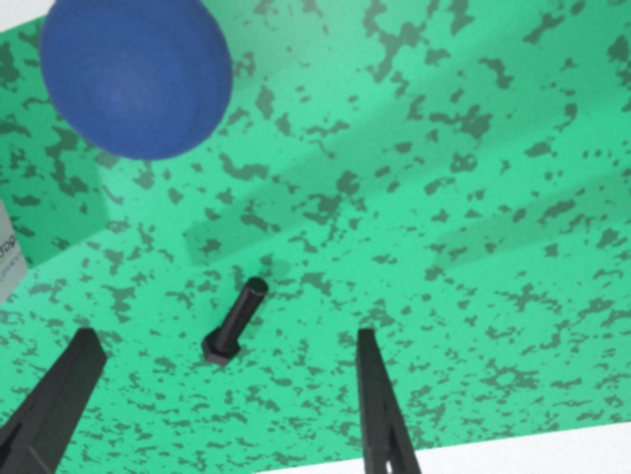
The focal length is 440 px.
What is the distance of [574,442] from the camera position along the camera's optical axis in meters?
0.208

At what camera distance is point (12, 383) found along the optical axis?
190 mm

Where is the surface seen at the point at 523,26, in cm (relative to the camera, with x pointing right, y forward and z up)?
(4.8, 10.2, 4.9)

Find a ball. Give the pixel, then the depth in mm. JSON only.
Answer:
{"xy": [137, 73], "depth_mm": 76}

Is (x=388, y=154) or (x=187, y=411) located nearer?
(x=388, y=154)

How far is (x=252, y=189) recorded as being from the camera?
0.426 feet

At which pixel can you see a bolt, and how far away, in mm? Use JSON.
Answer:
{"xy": [234, 324], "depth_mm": 150}

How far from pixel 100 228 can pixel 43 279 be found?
34mm

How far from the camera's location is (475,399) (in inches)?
7.44

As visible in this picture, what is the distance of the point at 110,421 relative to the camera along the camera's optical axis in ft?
0.676

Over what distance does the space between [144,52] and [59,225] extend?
3.42 inches

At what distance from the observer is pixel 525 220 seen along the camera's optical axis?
0.134 meters

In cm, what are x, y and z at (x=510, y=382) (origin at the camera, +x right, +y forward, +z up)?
(8.0, 18.1, -5.9)

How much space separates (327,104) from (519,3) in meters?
0.049

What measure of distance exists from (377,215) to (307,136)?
0.108ft

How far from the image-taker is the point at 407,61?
0.107m

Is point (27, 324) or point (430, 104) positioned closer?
point (430, 104)

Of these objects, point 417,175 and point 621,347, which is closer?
point 417,175

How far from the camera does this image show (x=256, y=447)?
0.217 meters
